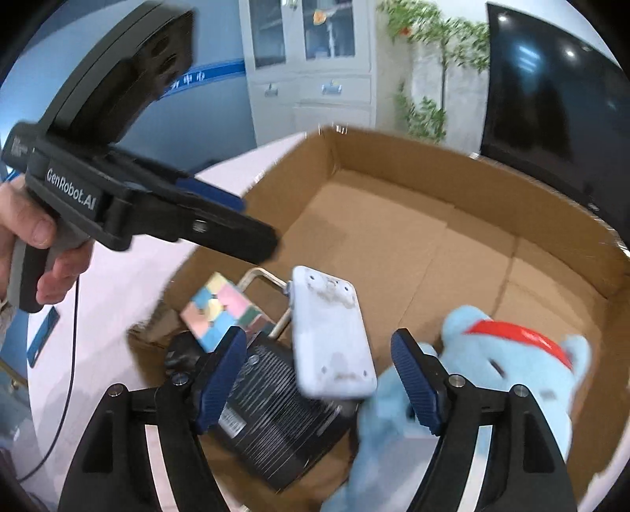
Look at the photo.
From where this photo was taken, how far away is the spot at pixel (298, 138)? Round it. Write numbers in words.
Seventy-seven centimetres
Find the distance between the spot at pixel (363, 376) and the camera. Round it. Write numbers in words.
Fourteen centimetres
depth of the spot at pixel (492, 251)
Round it. Write numbers in words.
Nineteen centimetres
What's the distance from my viewpoint to the spot at pixel (350, 361)? Round it. Write numbers in words.
Fourteen centimetres
Next, the distance between the spot at pixel (350, 361) and the spot at pixel (350, 414). Round it. Write numbers in words.
Four centimetres
The spot at pixel (350, 414) is how far from the camera? Round it. Write numbers in words.
Thirteen centimetres
Of the spot at pixel (355, 102) and the spot at pixel (351, 269), which lies nearer to the camera?
The spot at pixel (351, 269)
